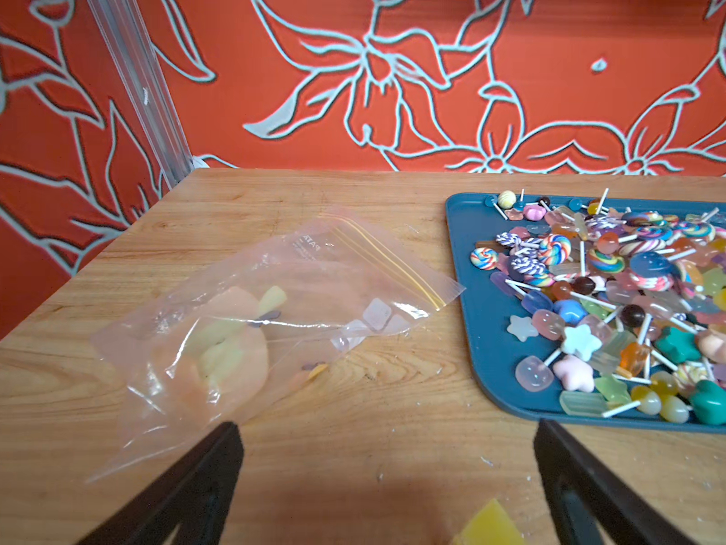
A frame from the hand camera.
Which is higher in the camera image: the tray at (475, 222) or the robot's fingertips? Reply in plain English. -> In the camera image, the tray at (475, 222) appears higher than the robot's fingertips.
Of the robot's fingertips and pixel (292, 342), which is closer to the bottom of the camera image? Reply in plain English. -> The robot's fingertips are closer to the bottom edge than pixel (292, 342).
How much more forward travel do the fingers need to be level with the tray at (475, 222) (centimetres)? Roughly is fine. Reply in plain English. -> The axial distance from the jaws to the tray at (475, 222) is 27 cm.
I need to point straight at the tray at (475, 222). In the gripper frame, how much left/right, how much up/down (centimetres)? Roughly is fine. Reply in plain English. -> The sideways and vertical offset from the gripper's axis to the tray at (475, 222) is 10 cm to the right and 3 cm down.
